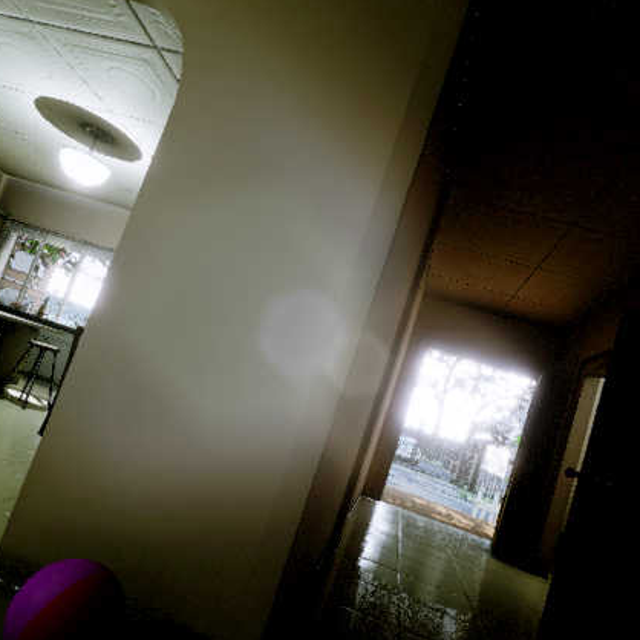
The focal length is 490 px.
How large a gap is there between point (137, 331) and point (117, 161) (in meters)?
4.59

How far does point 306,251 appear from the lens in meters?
1.80

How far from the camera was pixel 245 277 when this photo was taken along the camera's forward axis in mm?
1813

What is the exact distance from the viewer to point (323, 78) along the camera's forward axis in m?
1.95

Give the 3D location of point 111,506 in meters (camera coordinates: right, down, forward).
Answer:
(-0.73, 0.66, 1.70)

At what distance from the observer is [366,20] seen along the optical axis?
197 cm

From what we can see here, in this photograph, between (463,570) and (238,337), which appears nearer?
(238,337)

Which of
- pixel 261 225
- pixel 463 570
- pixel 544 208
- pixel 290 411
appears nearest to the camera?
pixel 290 411

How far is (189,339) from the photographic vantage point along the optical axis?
1.79 m

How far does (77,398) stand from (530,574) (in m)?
4.68

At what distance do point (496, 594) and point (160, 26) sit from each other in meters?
4.51

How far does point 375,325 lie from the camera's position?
208 centimetres

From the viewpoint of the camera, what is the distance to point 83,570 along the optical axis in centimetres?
133

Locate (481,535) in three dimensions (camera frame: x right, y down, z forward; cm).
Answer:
(210, 280, 613)

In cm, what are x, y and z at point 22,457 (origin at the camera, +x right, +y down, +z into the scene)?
(-194, 90, 321)

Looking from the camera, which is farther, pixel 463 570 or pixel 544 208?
pixel 463 570

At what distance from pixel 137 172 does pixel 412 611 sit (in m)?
5.32

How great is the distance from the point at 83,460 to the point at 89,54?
10.6 ft

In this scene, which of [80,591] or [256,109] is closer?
[80,591]

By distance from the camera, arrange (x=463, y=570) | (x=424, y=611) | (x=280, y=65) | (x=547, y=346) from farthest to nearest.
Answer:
1. (x=547, y=346)
2. (x=463, y=570)
3. (x=424, y=611)
4. (x=280, y=65)

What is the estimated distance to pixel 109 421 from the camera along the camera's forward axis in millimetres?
1772

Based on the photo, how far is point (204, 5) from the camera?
2111 mm

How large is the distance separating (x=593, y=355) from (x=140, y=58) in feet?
15.7
